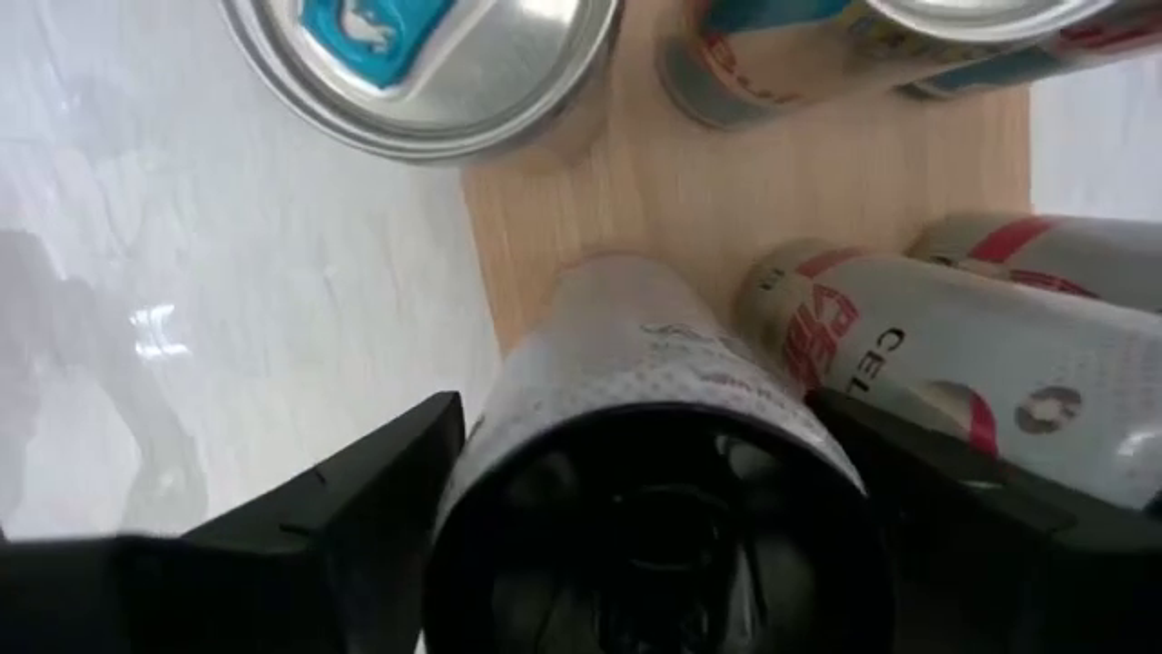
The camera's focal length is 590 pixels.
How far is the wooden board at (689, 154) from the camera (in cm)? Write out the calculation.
Actual size ≈ 19.0 cm
Endpoints: (465, 193), (1027, 97)
Size in pixels = √((1027 - 465)² + (193 - 97)²) = 570 px
Depth = focal length × actual size / size in pixels = 590 × 19.0 / 570 = 19.7 cm
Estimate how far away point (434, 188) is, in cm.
24.8
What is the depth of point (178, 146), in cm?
24.6
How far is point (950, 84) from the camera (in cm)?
17.3
